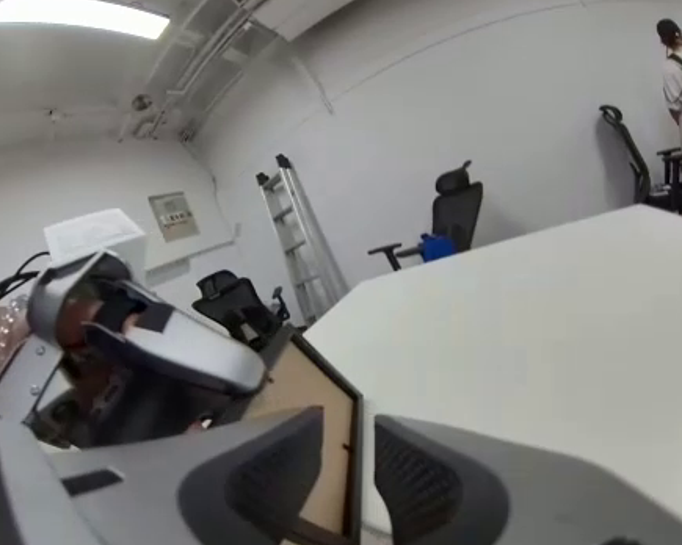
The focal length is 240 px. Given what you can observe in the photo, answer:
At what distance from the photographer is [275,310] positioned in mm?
2157

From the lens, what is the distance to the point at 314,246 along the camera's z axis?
2.310m

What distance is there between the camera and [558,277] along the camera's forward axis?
270 mm

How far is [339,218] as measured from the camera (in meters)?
2.344

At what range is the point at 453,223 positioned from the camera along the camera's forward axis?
1.388 metres

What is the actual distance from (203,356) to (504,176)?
7.408 feet

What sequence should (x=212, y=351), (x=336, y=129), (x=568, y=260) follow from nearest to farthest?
(x=212, y=351) → (x=568, y=260) → (x=336, y=129)

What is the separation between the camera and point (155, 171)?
2.243m

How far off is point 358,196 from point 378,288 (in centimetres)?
176.1

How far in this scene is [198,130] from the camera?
2654 millimetres

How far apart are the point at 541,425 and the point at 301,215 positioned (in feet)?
7.595

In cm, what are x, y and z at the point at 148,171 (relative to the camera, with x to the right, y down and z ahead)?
(-216.4, -117.6, 216.2)

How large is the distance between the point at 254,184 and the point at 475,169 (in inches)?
89.80

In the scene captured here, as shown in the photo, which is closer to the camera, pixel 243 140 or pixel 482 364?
pixel 482 364

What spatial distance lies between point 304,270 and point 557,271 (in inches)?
95.15

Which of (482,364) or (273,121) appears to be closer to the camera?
(482,364)

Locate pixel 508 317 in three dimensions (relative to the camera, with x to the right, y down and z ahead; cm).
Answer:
(21.3, 5.4, 25.7)

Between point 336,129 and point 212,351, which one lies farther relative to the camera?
point 336,129

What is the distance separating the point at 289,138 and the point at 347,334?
2.449m

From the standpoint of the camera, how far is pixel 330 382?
21.7 cm

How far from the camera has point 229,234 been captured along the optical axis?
2.901 m

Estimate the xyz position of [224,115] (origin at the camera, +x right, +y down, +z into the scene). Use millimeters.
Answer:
(-1410, -1940, 2471)

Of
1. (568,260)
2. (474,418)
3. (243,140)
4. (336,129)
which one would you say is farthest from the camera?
(243,140)
